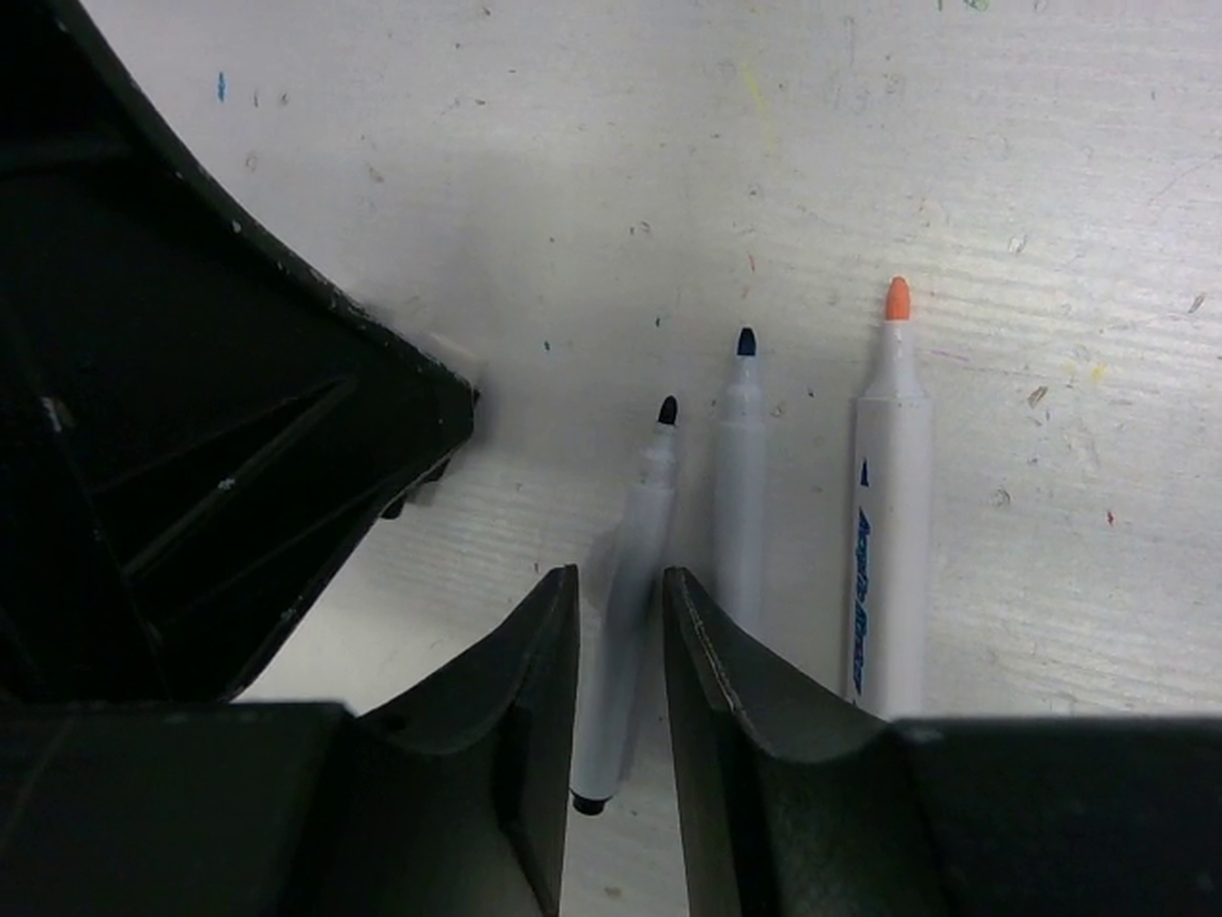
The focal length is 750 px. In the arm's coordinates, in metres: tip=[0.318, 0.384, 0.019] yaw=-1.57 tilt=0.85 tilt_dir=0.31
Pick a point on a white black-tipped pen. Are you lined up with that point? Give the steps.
White black-tipped pen: at (640, 593)
Going straight down, the gripper lands at: (623, 558)
Gap right in the picture ≈ 0.003 m
Gap up in the picture ≈ -0.007 m
Picture right, in the arm's axes = (cos(yaw), sin(yaw)) = (cos(-1.57), sin(-1.57)) = (0.001, -1.000)
Picture up, in the arm's axes = (-sin(yaw), cos(yaw)) = (1.000, 0.001)
Move = gap right × picture right + gap up × picture up = 0.003 × (0.001, -1.000) + (-0.007) × (1.000, 0.001) = (-0.007, -0.003) m
Target = tip + move = (0.318, 0.384) + (-0.007, -0.003) = (0.311, 0.381) m
Length of the move = √((-0.007)² + (-0.003)²) = 0.008 m
Lined up (within 0.02 m)? 0.008 < 0.02, so yes
